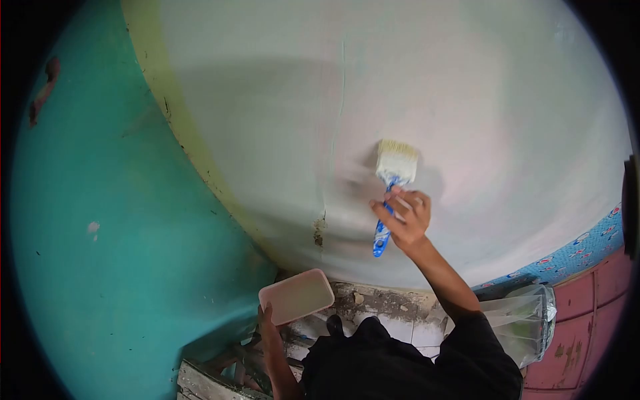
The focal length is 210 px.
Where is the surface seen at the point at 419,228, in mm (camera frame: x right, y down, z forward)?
(145, 32, 289)

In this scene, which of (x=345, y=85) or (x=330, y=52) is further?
(x=345, y=85)

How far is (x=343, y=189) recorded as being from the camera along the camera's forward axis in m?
0.45

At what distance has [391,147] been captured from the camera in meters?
0.30

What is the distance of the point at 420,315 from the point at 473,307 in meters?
1.27

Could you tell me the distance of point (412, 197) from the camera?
0.29 meters

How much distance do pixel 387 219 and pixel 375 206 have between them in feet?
0.09

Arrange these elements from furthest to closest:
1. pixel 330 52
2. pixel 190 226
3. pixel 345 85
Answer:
pixel 190 226
pixel 345 85
pixel 330 52

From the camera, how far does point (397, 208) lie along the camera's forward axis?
0.28 m

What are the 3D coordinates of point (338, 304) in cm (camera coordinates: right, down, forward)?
(9.7, 71.0, 139.0)

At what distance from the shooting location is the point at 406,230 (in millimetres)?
292

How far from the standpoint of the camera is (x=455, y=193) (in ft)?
1.21

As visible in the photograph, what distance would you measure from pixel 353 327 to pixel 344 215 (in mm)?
1151

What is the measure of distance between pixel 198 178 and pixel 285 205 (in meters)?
0.28

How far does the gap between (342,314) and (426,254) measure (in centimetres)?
122.6

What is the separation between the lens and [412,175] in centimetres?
29.8

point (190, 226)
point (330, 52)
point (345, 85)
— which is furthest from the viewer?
point (190, 226)

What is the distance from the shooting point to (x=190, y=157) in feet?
1.50

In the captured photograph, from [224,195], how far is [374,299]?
1284 mm

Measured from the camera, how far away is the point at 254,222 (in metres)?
0.76

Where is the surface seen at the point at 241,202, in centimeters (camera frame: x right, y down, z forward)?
(-27.4, -1.6, 63.9)

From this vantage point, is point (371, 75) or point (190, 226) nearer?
point (371, 75)
